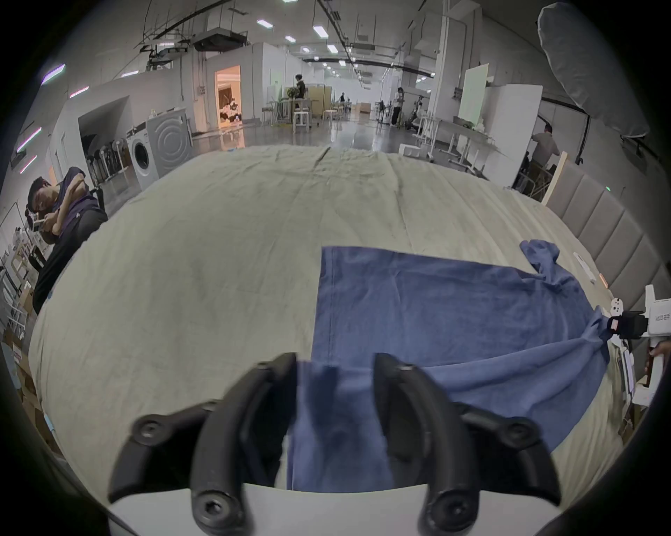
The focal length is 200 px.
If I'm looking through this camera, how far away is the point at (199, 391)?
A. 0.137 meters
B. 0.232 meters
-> A. 0.137 meters
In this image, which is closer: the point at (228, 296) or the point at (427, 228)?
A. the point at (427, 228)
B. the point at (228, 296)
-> B. the point at (228, 296)
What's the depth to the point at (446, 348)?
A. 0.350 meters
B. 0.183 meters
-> B. 0.183 meters
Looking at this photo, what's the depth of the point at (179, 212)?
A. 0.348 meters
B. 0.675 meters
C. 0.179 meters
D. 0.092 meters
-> A. 0.348 meters
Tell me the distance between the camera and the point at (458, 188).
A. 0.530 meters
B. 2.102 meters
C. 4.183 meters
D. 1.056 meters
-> A. 0.530 meters
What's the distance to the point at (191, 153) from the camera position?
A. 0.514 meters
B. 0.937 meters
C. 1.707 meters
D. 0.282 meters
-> C. 1.707 meters
